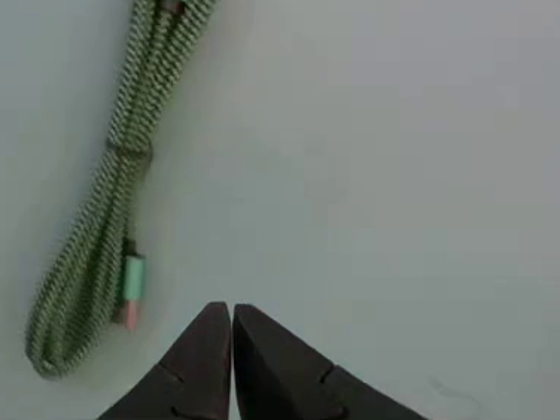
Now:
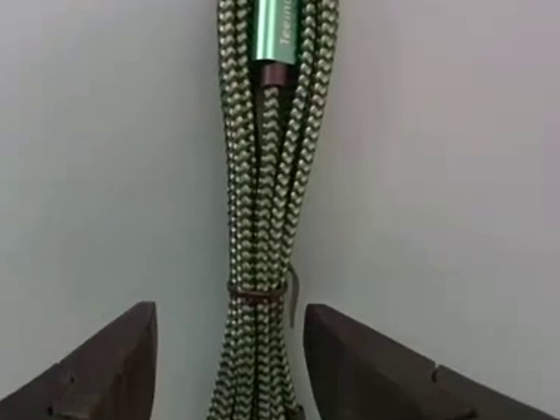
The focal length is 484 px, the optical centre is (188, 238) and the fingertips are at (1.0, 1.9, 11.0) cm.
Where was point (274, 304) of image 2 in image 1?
[134, 164]
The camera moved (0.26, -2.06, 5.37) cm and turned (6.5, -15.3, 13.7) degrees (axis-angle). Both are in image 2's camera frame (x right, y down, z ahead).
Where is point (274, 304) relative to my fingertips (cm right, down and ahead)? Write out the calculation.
In image 1: (134, 164)
Lens distortion: small
Corrected for the turn = (134, 164) rotated by (-6.5, 15.3, -13.7) degrees = (253, 218)
Shift in y = 218 - 304 = -86 px
Pixels from centre = 218 - 238 = -20 px
Depth = (focal length × move down - pixels from centre × move ahead) / shift = (484 × (-2.06) - (-20) × 5.37) / (-86) = (-997.04 - (-107.4)) / (-86) = -889.64 / (-86) = 10.3 cm
Right of the camera = (x - centre x) × depth / focal length = (274 - 188) × 10.3 / 484 = 1.8 cm
Down from the camera = (y - centre y) × depth / focal length = (304 - 238) × 10.3 / 484 = 1.4 cm
From the fingertips = (right, down, depth) - fingertips = (1.8, 1.4, 10.3) - (1.0, 1.9, 11.0) = (0.8, -0.5, -0.7) cm
Between the fingers? yes
